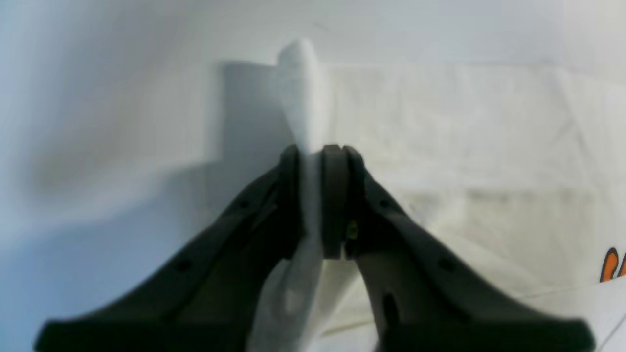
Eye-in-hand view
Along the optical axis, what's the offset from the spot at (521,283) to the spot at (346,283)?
approx. -3.4 cm
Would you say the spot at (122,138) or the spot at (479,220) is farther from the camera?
the spot at (479,220)
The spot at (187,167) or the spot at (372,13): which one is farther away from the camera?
the spot at (372,13)
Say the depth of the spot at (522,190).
approx. 16.5 cm
